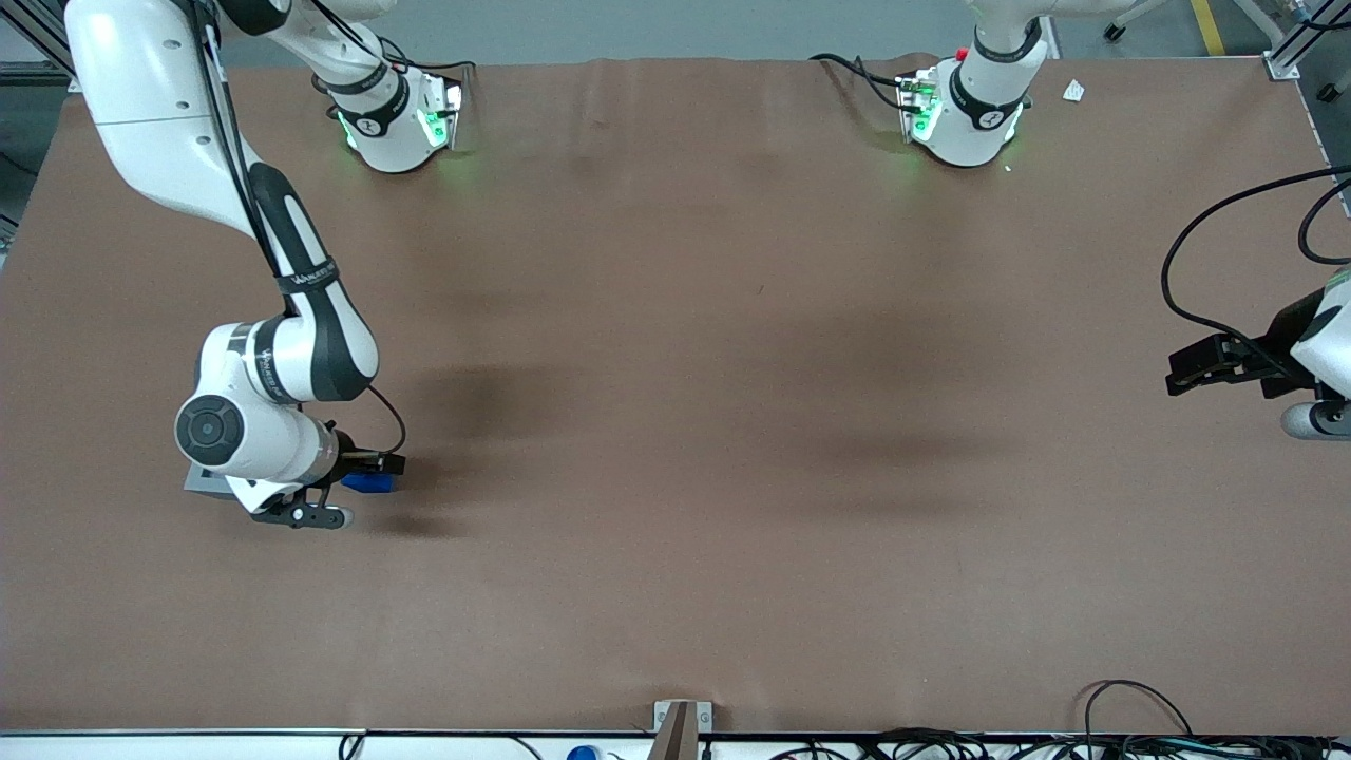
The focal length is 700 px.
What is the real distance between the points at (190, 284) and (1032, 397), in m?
1.442
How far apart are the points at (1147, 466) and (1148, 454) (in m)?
0.019
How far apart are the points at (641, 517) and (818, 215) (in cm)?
61.9
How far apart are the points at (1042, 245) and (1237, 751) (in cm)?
79.5
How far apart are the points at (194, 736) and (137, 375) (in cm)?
58.5
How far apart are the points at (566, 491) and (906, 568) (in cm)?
52.4
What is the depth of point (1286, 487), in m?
1.054
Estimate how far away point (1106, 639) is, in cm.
98.4
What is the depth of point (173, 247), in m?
1.250
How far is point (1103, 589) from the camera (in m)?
1.010
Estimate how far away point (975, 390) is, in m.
1.121
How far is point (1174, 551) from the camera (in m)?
1.026
